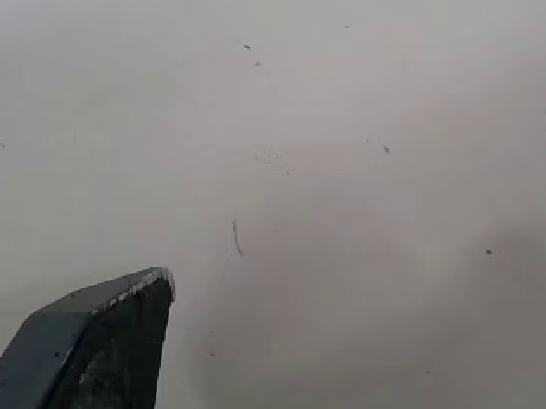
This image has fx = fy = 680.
**Give me the depth of point <370, 135>.**
Roughly 5.5 inches.

**What's the depth of point <251, 123> in this frame?**
It's about 5.6 inches away.

**I need to know which is nearer the camera, point <463, 404> or point <126, 195>.**
Going with point <463, 404>.

**Depth reading at point <256, 169>?**
The depth is 5.4 inches.

**Measure the straight-line distance from point <251, 123> to point <370, 135>.**
approx 1.0 inches

